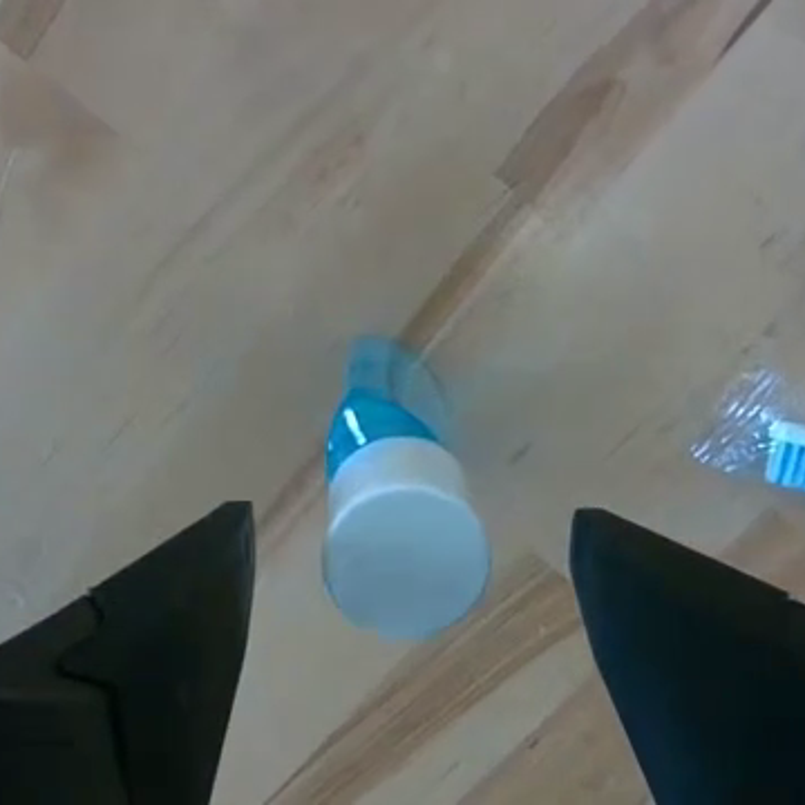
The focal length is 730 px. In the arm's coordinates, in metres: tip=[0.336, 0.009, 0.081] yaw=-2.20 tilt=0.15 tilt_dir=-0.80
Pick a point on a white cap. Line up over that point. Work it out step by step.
White cap: pixel (392, 519)
Going straight down, the gripper lands at: (415, 537)
Error right in the image ≈ -0.004 m
Error up in the image ≈ 0.008 m
Image right, in the arm's axes = (cos(yaw), sin(yaw)) = (cos(-2.20), sin(-2.20)) = (-0.589, -0.808)
Image up, in the arm's axes = (-sin(yaw), cos(yaw)) = (0.808, -0.589)
Move = error right * image right + error up * image up = -0.004 * (-0.589, -0.808) + 0.008 * (0.808, -0.589) = (0.009, -0.001) m
Goal = tip + move = (0.336, 0.009) + (0.009, -0.001) = (0.345, 0.008) m
Length of the move = sqrt(0.009^2 + (-0.001)^2) = 0.009 m
Already lined up (within 0.02 m)? 0.009 < 0.02, so yes
